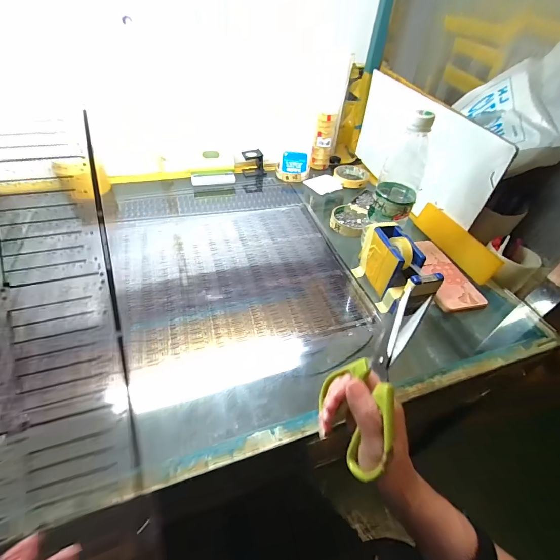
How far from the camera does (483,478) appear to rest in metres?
0.548

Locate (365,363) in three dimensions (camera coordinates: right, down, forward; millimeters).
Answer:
(79, 77, 275)

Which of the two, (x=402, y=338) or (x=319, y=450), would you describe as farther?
(x=319, y=450)

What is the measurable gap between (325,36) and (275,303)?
0.651m

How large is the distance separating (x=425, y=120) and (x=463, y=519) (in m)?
0.443

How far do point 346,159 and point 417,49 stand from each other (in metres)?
0.335

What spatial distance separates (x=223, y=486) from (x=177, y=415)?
0.647ft

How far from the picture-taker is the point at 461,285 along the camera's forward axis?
0.481 metres

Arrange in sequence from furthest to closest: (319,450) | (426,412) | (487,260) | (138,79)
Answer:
(138,79)
(426,412)
(487,260)
(319,450)

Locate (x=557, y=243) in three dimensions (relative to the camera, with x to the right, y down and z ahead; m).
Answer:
(0.472, -0.062, 0.504)

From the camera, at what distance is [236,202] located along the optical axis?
638mm

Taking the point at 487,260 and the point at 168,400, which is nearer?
the point at 168,400

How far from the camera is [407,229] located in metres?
0.631

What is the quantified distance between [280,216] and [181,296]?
0.903 ft

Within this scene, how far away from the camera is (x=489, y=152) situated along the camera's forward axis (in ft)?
1.515

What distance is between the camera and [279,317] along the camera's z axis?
423 millimetres

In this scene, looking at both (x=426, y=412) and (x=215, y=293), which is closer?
(x=215, y=293)

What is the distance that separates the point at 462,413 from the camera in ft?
1.883

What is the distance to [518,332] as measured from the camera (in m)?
0.481

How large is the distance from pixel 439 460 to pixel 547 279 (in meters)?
0.406

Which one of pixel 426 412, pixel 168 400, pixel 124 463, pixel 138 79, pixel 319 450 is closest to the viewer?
pixel 124 463

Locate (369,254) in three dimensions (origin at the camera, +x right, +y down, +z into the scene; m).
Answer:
(0.144, -0.040, 0.477)

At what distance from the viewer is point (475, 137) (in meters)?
0.480
